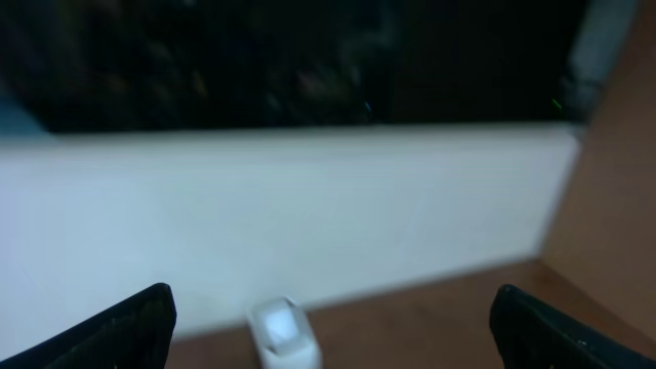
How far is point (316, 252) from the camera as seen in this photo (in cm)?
65.0

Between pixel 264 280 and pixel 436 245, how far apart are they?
396 millimetres

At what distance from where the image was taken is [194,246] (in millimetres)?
553

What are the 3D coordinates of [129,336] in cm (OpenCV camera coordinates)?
(-4.6, 3.5, 7.6)

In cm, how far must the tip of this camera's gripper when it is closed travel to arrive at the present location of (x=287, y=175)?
47.5

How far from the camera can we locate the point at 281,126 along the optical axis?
1.822ft

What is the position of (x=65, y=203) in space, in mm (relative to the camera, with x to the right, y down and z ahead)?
(-368, 26, 457)

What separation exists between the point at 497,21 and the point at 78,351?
728 mm

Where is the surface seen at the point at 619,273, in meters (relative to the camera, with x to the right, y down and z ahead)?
(0.680, 0.208, 0.775)

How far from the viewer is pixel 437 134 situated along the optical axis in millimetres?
641

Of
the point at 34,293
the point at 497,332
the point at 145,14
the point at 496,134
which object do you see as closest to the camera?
the point at 497,332

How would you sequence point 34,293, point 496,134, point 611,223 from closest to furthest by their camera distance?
point 34,293
point 496,134
point 611,223

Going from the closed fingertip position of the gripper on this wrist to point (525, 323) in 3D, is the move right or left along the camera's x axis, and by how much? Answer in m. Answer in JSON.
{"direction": "right", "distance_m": 0.047}

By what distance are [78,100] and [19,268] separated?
0.255 m

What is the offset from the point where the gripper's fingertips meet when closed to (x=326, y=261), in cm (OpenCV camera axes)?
(-0.7, 12.1, 57.4)

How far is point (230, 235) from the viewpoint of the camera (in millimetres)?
568

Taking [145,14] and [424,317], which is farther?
[424,317]

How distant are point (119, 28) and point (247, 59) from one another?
16.6cm

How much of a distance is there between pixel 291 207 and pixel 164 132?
23.4cm

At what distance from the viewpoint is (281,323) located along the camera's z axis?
584mm

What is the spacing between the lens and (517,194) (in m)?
0.804

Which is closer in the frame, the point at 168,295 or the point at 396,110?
the point at 168,295

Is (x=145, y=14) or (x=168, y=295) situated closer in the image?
(x=168, y=295)

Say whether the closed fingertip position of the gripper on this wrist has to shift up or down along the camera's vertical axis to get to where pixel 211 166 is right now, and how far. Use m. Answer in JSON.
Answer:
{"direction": "up", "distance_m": 0.062}

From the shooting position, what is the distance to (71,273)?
49.9 cm

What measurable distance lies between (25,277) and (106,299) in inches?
4.35

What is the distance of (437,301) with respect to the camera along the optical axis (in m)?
0.777
